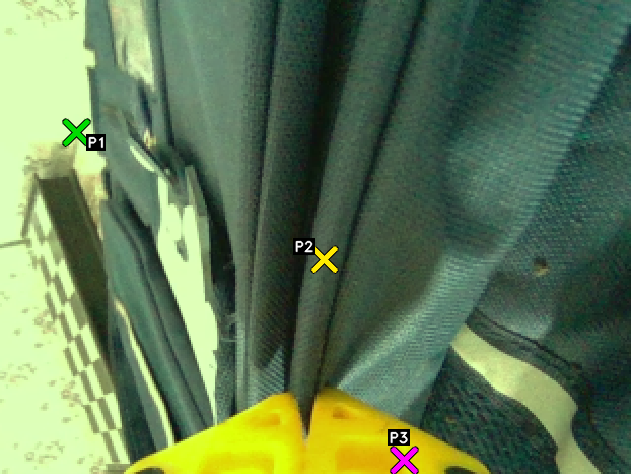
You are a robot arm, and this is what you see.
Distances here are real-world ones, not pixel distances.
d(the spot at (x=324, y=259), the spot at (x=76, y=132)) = 54.4 centimeters
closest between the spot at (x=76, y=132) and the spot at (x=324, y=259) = the spot at (x=324, y=259)
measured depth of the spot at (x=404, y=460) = 6.7 centimeters
